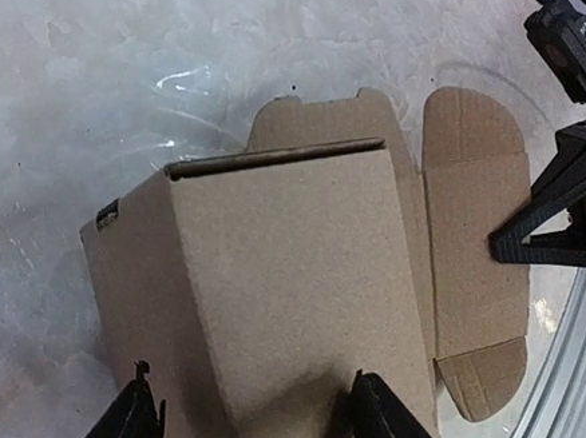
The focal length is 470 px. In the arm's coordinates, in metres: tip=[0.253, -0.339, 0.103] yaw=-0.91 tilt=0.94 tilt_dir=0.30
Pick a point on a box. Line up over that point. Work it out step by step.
Box: pixel (265, 273)
Where the gripper would land: (253, 397)
Gap right in the picture ≈ -0.001 m
Gap up in the picture ≈ 0.026 m
Picture right, in the arm's axes = (cos(yaw), sin(yaw)) = (cos(-0.91), sin(-0.91)) = (0.614, -0.790)
Picture up, in the arm's axes = (-sin(yaw), cos(yaw)) = (0.790, 0.614)
Move = gap right * picture right + gap up * picture up = -0.001 * (0.614, -0.790) + 0.026 * (0.790, 0.614) = (0.020, 0.017) m
Target = tip + move = (0.253, -0.339) + (0.020, 0.017) = (0.273, -0.322) m
Distance to move = sqrt(0.020^2 + 0.017^2) = 0.026 m
Lined up before moving (within 0.02 m)? 0.026 >= 0.02, so no
